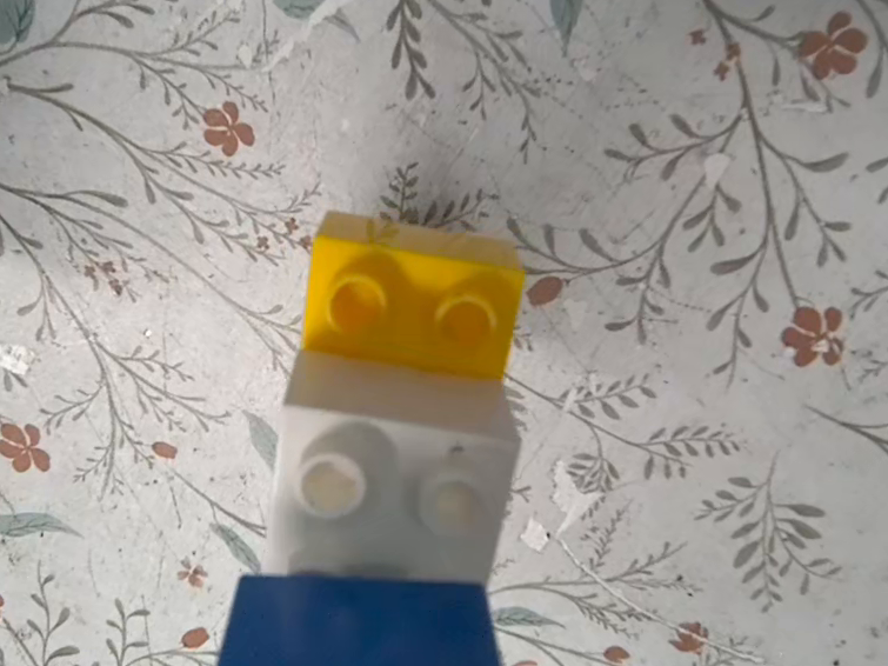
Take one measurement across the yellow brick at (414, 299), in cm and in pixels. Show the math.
Actual size: about 3.2 cm
Edges: (309, 280), (516, 318)
Size in pixels = sqrt((516 - 309)^2 + (318 - 280)^2) = 210 px
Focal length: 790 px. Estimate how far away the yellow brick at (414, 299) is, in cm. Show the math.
Distance = focal length * actual size / size in pixels = 790 * 3.2 / 210 = 12.0 cm
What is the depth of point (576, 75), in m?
0.215
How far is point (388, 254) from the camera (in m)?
0.117
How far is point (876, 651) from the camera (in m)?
0.267
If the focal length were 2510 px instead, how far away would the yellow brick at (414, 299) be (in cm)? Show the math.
Distance = focal length * actual size / size in pixels = 2510 * 3.2 / 210 = 38.2 cm
